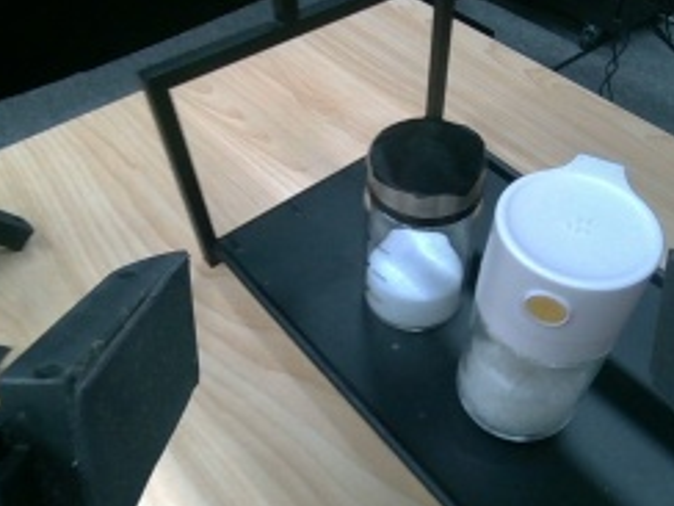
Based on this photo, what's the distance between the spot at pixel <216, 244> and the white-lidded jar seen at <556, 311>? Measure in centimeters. 23.0 centimeters
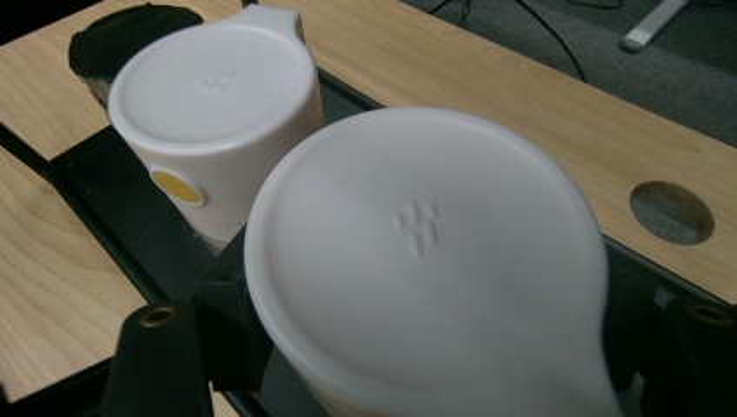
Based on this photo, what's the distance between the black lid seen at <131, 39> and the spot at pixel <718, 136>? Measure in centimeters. 147.7 centimeters
